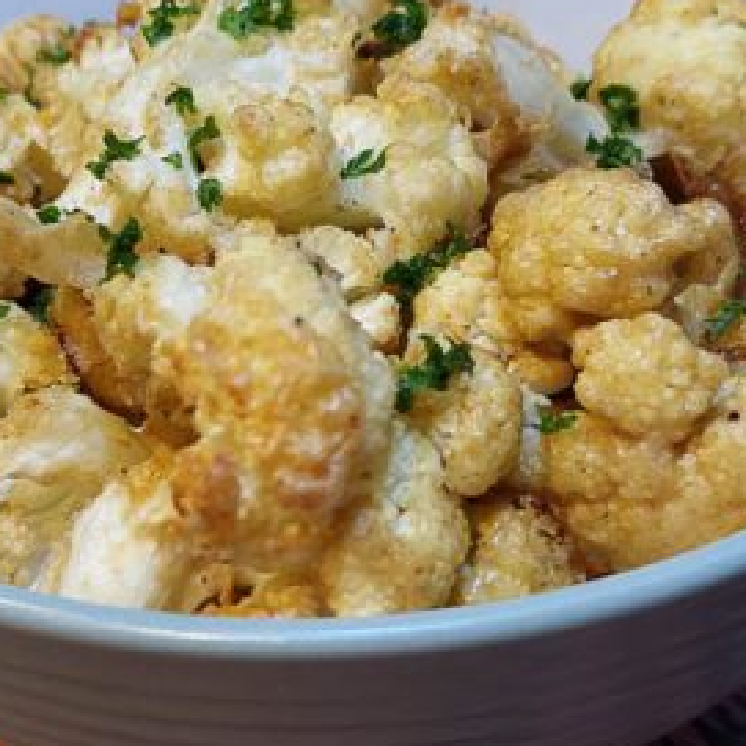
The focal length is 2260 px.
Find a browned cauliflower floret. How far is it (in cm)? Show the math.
Location: (276, 408)
Edge pixels: (273, 238), (276, 568)
Apparent span = sqrt((276 - 273)^2 + (568 - 238)^2) = 330 px
Actual span ≈ 3.9 cm
Depth = focal length * actual span / apparent span = 2260 * 3.9 / 330 = 26.7 cm
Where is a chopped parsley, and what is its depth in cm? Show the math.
Location: (422, 265)
Edge pixels: (392, 290), (463, 238)
Apparent span = sqrt((463 - 392)^2 + (290 - 238)^2) = 88 px
Actual span ≈ 1.2 cm
Depth = focal length * actual span / apparent span = 2260 * 1.2 / 88 = 30.8 cm
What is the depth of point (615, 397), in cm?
28.5
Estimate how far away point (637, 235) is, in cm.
29.2
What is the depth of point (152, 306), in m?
0.28
